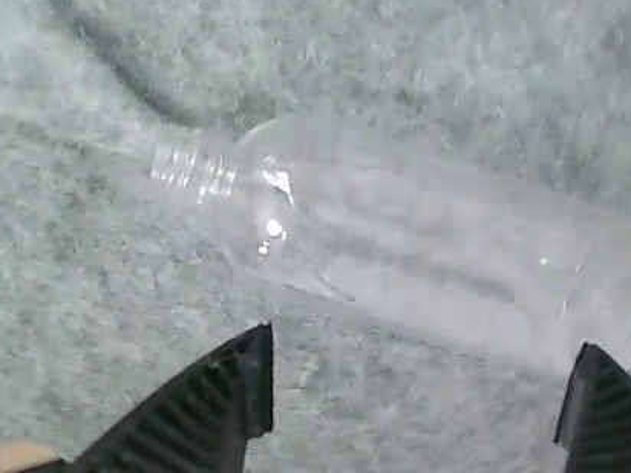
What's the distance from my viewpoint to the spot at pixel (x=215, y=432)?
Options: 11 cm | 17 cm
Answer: 11 cm
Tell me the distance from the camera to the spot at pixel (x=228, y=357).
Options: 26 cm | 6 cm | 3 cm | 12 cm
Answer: 12 cm
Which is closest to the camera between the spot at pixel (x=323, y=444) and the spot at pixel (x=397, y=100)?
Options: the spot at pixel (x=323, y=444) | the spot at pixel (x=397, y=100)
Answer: the spot at pixel (x=397, y=100)
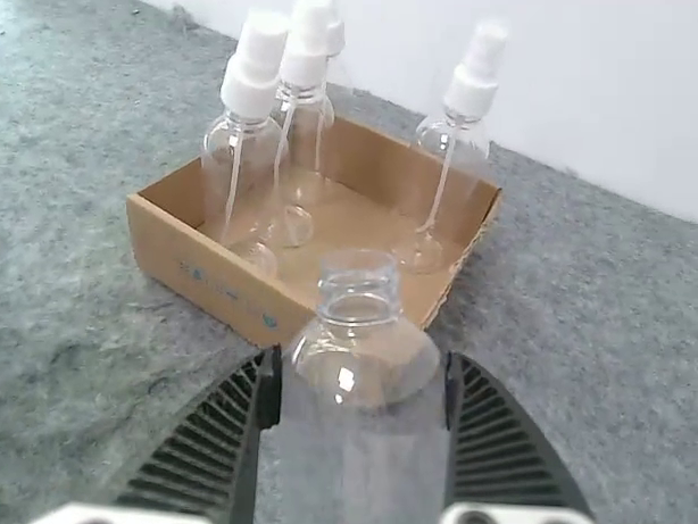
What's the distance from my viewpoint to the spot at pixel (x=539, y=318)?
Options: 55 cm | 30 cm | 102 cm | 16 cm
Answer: 30 cm
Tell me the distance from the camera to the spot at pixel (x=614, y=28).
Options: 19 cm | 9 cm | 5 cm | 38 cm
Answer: 38 cm
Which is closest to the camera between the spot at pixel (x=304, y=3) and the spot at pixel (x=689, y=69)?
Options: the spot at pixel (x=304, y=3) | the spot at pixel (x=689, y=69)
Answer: the spot at pixel (x=304, y=3)
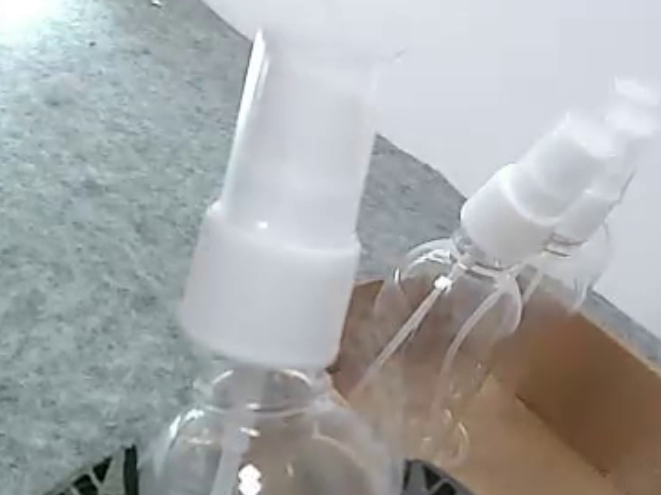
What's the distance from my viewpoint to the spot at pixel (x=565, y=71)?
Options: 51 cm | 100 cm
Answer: 51 cm
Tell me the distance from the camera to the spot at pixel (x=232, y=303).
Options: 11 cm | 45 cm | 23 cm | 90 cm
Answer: 11 cm
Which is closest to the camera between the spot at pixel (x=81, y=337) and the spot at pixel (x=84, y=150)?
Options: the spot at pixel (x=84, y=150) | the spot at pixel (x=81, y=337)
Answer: the spot at pixel (x=81, y=337)
